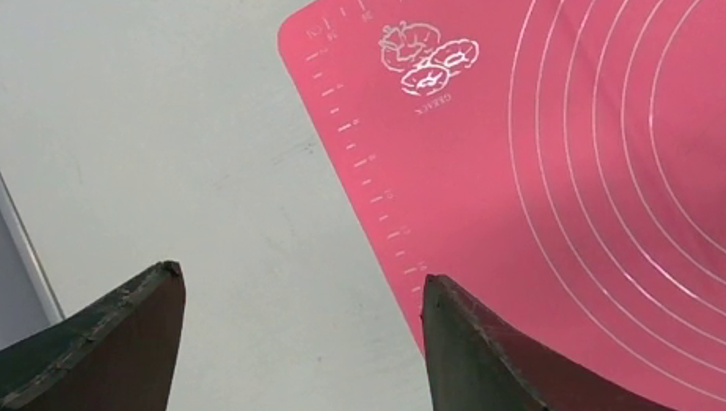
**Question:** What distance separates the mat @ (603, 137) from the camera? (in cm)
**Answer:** 30.9 centimeters

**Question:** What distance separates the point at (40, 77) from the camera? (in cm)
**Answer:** 38.5 centimeters

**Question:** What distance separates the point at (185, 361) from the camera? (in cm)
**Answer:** 38.4 centimeters

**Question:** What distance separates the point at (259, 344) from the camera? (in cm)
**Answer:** 36.9 centimeters

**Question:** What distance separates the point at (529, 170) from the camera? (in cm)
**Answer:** 31.9 centimeters

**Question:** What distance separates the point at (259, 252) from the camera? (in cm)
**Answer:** 36.2 centimeters

